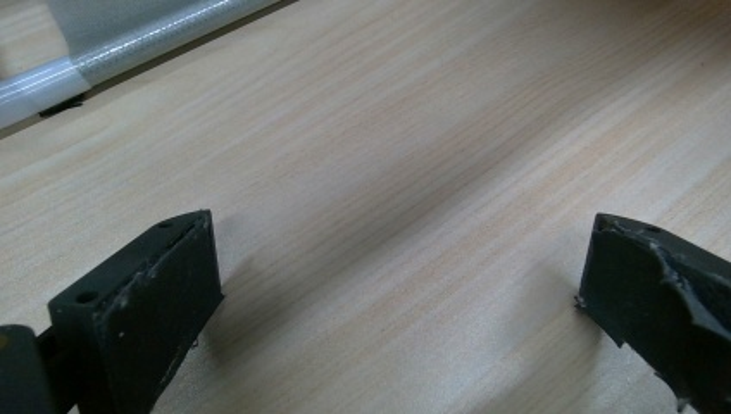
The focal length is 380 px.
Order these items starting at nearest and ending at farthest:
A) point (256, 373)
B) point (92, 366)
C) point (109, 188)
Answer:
point (92, 366), point (256, 373), point (109, 188)

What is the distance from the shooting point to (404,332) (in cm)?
9.9

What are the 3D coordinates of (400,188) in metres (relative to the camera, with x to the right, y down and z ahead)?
(0.011, -0.006, 0.118)

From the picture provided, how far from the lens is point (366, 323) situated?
10.0 centimetres

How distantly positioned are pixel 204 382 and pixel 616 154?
0.141 meters

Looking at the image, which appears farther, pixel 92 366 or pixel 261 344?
pixel 261 344

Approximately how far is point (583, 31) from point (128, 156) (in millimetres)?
175

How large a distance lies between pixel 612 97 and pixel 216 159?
14.0 centimetres

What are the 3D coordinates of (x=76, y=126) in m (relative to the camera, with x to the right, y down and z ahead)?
(-0.098, -0.027, 0.125)

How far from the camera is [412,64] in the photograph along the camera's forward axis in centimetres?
14.0

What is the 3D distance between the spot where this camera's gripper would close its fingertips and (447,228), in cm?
1.5

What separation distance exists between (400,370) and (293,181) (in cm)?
6.3

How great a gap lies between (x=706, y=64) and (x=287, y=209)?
0.536ft

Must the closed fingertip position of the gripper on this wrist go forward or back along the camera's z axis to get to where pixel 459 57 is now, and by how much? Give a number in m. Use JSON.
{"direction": "forward", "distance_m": 0.028}

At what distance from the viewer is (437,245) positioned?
0.109m

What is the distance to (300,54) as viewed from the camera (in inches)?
5.56

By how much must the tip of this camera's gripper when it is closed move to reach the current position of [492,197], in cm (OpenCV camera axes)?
(3.0, -1.0, 0.3)

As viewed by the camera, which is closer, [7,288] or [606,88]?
[7,288]

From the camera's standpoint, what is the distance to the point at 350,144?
0.125 m

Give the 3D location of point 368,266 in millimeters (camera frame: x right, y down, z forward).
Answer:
(1, 17, 107)

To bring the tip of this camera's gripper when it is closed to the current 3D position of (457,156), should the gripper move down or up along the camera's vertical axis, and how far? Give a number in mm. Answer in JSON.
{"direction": "up", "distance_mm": 24}

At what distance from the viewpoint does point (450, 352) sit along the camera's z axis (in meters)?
0.097

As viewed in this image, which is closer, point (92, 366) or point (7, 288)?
point (92, 366)

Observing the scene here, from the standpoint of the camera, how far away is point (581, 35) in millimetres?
147

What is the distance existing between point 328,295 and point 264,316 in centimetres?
1.8

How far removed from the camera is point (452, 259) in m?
0.108

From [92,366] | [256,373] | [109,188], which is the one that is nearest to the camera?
[92,366]
